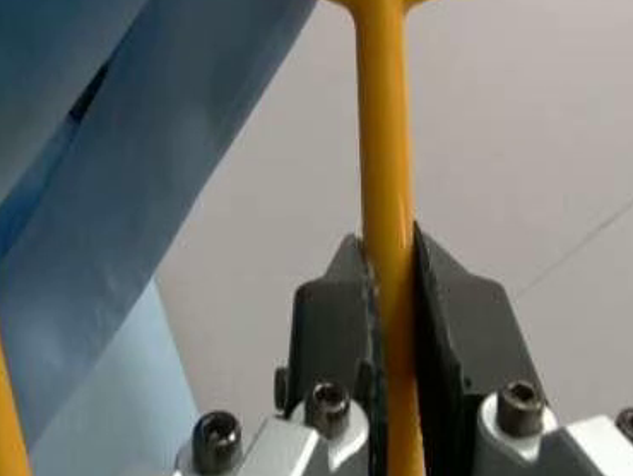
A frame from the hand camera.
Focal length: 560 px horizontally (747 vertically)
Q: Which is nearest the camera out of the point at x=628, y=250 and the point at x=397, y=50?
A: point at x=397, y=50
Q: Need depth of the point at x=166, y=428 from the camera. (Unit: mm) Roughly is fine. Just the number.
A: 591
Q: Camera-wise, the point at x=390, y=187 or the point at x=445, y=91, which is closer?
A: point at x=390, y=187
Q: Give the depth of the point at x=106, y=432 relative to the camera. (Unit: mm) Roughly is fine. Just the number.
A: 568
